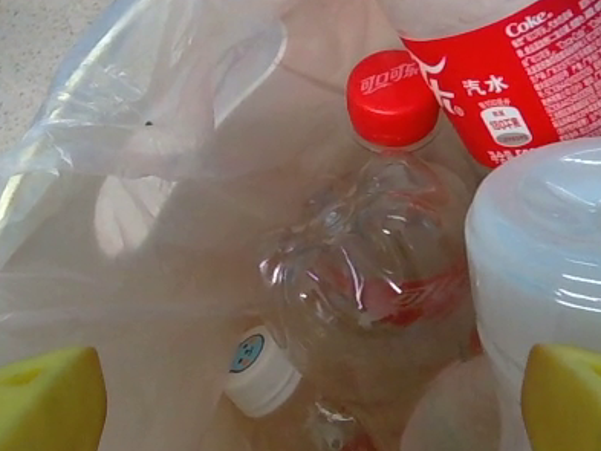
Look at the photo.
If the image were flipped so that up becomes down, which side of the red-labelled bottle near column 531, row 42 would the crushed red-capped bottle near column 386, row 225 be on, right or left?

left

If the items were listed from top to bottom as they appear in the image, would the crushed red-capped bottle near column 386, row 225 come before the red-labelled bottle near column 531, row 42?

no

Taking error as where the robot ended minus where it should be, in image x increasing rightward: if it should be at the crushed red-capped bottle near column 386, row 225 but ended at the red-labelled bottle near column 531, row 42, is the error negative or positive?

positive

